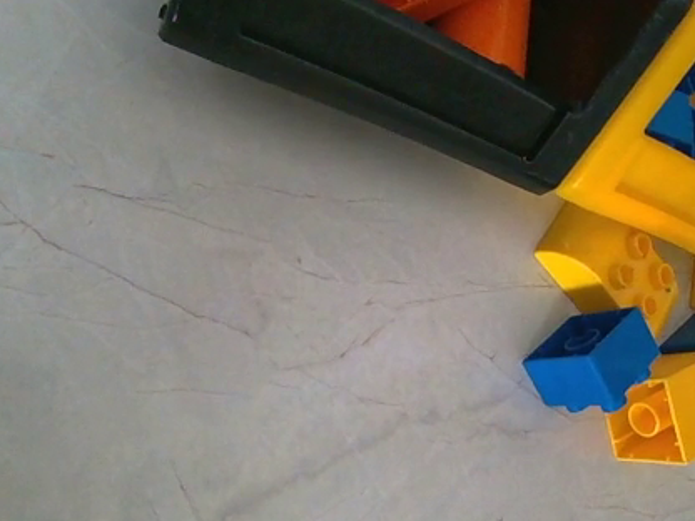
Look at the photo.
Pushing a blind up over this picture from the bottom, which disappears first: the blue brick at (598, 356) or the stray orange brick at (605, 264)?
A: the stray orange brick
B: the blue brick
B
Starting a slow upward pan at the bottom of the picture, which would a viewer see before the other: the stray orange brick at (605, 264) or the blue brick at (598, 356)?
A: the stray orange brick
B: the blue brick
B
